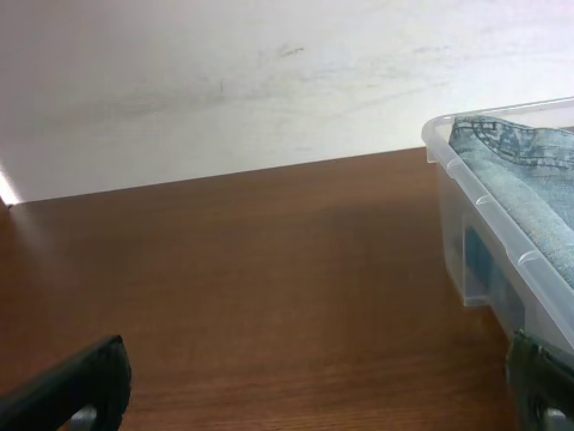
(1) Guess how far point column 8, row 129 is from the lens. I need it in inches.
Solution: ~26.2 in.
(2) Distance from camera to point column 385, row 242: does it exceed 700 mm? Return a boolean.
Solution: False
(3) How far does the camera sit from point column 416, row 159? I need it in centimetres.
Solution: ~57.1 cm.
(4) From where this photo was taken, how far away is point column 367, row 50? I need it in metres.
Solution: ~0.546 m.
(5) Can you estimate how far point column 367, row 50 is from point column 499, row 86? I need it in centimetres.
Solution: ~20.4 cm.
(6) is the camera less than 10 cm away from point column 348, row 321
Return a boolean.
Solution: False
